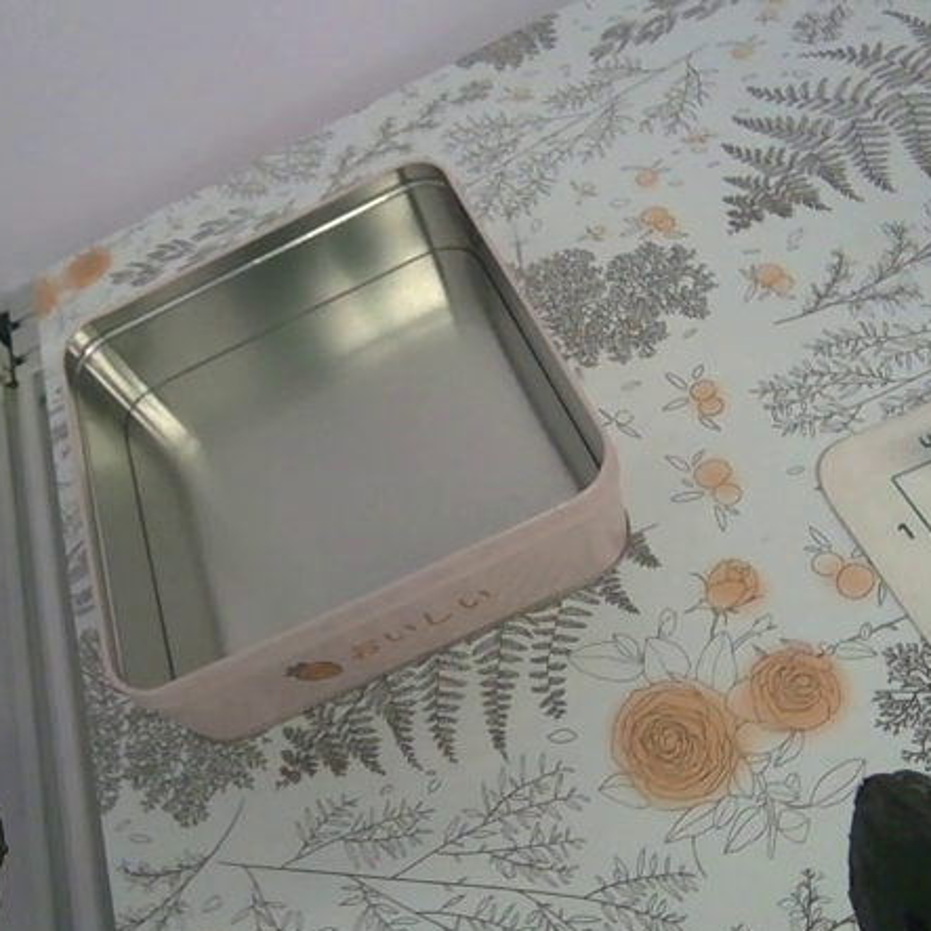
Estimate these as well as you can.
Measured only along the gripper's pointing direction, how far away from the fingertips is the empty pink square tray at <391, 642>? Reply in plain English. About 19.0 cm, forward only.
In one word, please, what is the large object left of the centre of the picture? Tin
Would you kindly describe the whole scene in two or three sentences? An open, empty square tin with a pink outside and a shiny metal inside rests on a pale surface printed with grey ferns, leaves and orange flowers. Part of a cream-coloured object with rounded corners and dark printed markings is visible at the right edge, and a dark shape appears in the lower right corner. A plain pale wall is at the top left.
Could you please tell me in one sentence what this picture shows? The picture shows an empty pink square metal tin sitting on a surface covered with a botanical print of ferns and orange flowers.
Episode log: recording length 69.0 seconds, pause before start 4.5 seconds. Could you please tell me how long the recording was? The recording was 69.0 seconds long.
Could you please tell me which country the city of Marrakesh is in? Marrakesh is in Morocco.
